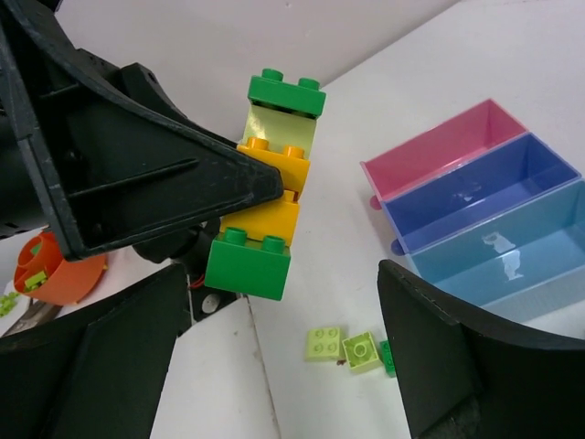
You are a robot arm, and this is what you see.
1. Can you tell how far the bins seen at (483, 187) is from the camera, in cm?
Looks like 40.6 centimetres.
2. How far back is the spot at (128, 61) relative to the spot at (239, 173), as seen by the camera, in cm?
Something like 47.7 centimetres.
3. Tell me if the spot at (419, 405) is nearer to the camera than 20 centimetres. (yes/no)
yes
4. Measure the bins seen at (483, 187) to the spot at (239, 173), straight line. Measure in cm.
approx 35.2 centimetres
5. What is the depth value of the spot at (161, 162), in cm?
I'd estimate 14.5 centimetres.
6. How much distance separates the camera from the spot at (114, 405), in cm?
It's 8.9 centimetres away.
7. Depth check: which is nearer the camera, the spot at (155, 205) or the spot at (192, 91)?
That would be the spot at (155, 205).
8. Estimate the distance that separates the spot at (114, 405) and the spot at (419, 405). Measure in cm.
Around 8.2 centimetres.
